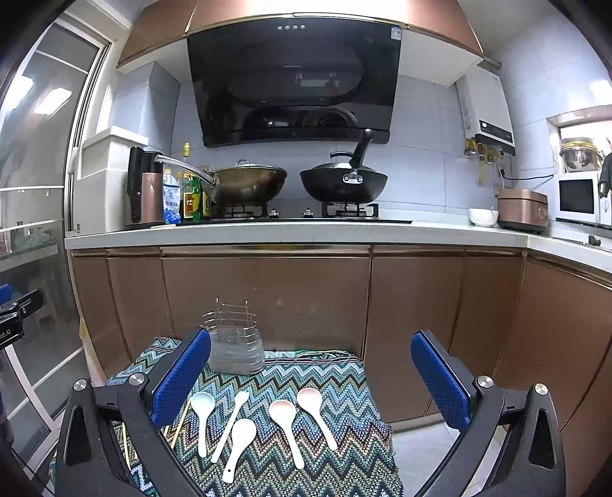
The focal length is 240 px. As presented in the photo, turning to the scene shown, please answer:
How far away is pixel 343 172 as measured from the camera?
675 millimetres

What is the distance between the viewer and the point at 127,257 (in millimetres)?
558

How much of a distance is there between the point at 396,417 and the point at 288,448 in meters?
0.595

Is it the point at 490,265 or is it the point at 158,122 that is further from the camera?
the point at 158,122

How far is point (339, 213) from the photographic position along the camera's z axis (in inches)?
32.93

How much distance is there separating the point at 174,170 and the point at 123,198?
1.099 feet

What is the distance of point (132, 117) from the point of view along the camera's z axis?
0.678 metres

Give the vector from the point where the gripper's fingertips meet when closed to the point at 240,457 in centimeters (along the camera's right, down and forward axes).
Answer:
(-11.5, 28.1, 13.8)

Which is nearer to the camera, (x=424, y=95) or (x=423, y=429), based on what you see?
(x=423, y=429)

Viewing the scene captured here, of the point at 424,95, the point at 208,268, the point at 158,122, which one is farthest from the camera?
the point at 424,95

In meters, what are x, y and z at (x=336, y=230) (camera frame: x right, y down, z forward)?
(0.058, -0.069, 0.541)

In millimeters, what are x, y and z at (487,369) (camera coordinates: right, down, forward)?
(691, 428, 661)

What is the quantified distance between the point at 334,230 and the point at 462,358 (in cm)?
62.7

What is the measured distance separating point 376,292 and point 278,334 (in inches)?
11.05

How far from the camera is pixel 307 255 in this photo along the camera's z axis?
22.01 inches

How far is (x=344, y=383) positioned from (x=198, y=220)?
0.885 m

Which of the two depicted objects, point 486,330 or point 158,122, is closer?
point 486,330

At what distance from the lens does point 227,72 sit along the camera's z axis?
65.9cm

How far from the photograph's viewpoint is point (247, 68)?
0.645m

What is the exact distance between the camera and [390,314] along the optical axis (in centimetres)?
59.9

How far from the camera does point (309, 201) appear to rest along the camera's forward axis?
1090 millimetres

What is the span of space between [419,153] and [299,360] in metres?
1.102

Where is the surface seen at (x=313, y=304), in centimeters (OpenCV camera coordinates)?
(0.6, 11.1, 58.9)

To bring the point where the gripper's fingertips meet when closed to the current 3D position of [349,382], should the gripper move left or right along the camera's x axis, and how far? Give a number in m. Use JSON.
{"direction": "right", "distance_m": 0.083}

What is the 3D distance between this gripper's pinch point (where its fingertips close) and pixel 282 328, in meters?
0.502

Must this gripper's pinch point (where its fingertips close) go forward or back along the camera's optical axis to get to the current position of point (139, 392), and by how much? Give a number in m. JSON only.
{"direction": "back", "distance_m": 0.071}

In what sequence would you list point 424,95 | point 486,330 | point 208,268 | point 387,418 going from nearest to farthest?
point 208,268
point 486,330
point 387,418
point 424,95
